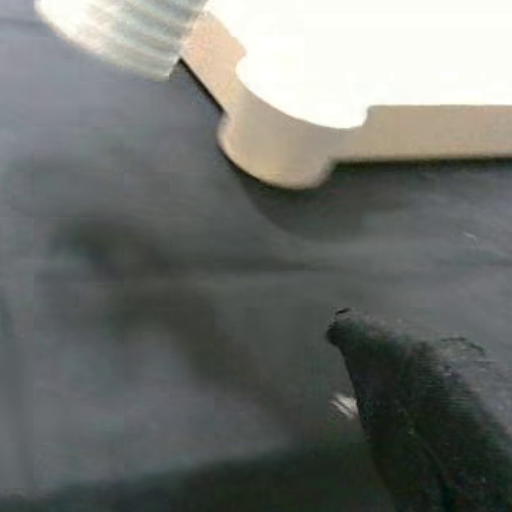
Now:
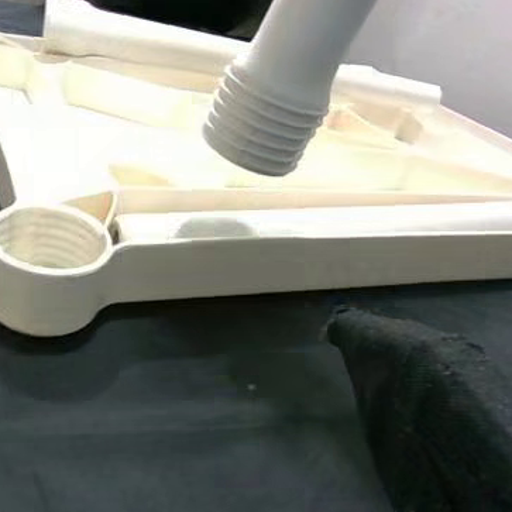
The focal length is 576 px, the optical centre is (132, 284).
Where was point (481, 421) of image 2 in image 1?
on the gripper
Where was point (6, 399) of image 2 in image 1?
[300, 241]
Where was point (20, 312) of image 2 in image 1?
[286, 163]
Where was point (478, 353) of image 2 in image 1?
on the gripper
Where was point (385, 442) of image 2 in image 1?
on the gripper
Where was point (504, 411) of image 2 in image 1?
on the gripper
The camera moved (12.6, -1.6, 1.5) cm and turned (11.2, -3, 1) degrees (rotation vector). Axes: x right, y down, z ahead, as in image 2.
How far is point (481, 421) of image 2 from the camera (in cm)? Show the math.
Match in image 1: it moves with the camera, so can't triangulate
Depth ≈ 6.8 cm
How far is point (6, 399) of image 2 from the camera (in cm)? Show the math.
Match in image 1: (300, 241)
Lens distortion: small
Without the rotation = (300, 241) rotated by (-11.2, 3, -1) degrees = (334, 351)
Shift in x = 334 − 6 = 328 px
Pixels from centre = 334 − 132 = 202 px
Depth = (focal length × move right − pixels from centre × move ahead) ÷ shift = (576 × 12.6 − 202 × 1.5) ÷ 328 = (7257.6 − 303) ÷ 328 = 6954.6 ÷ 328 = 21.2 cm
